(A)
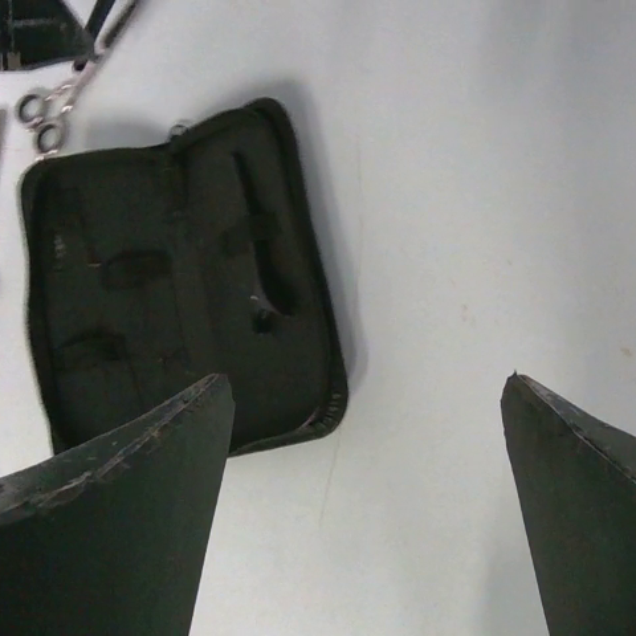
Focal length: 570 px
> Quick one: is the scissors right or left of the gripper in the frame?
left
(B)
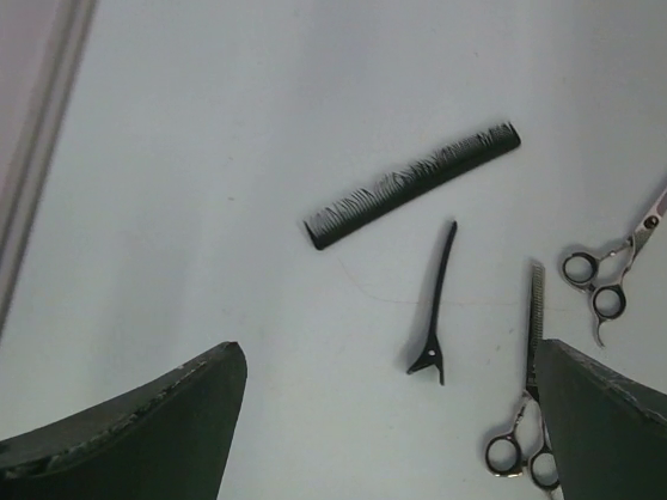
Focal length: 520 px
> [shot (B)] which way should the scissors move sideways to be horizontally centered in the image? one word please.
left
